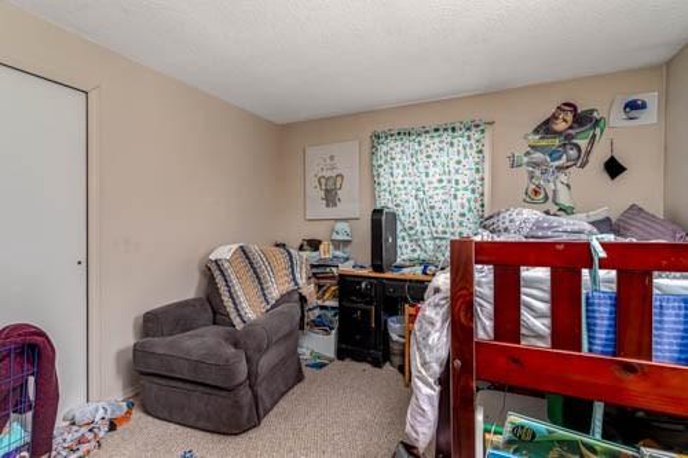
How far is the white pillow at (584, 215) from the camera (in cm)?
244.1
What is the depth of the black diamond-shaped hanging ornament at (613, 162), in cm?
246.7
